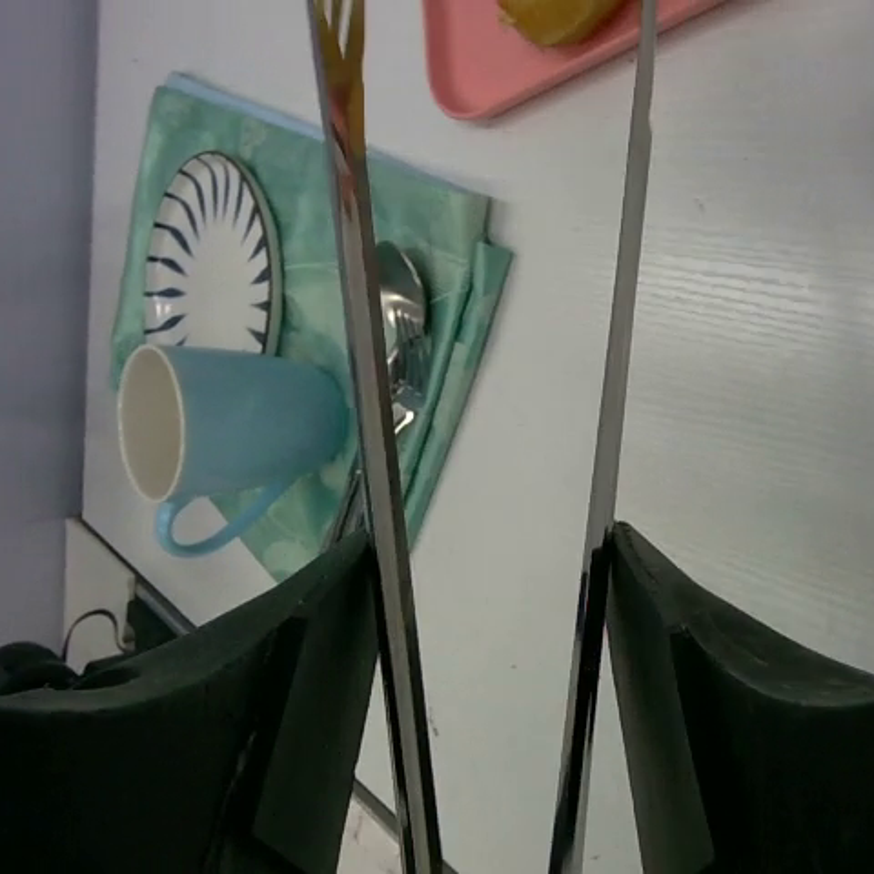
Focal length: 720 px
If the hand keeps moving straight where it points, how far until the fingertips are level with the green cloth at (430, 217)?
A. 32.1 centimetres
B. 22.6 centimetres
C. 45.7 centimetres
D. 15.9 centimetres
B. 22.6 centimetres
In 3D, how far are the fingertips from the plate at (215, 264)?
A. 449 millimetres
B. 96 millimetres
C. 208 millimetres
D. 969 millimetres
A. 449 millimetres
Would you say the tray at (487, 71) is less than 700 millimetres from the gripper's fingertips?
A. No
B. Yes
B. Yes
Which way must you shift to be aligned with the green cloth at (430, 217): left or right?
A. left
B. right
A. left
